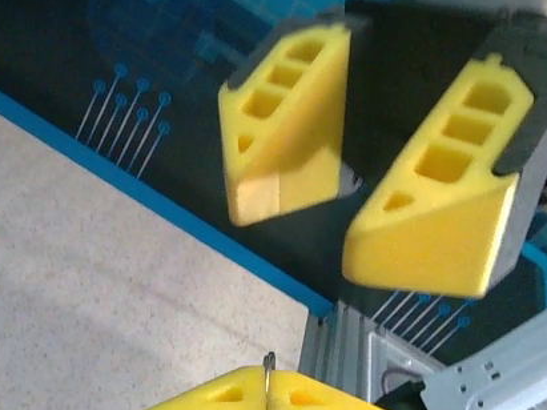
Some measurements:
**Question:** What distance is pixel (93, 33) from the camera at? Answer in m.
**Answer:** 0.711 m

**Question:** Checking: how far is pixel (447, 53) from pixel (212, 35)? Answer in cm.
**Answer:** 57.0 cm

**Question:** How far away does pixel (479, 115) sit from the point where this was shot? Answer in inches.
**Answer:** 4.8 in

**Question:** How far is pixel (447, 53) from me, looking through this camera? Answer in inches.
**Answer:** 6.2 in

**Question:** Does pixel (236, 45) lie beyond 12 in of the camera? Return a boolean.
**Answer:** True

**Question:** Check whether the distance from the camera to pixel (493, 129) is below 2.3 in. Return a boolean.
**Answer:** False

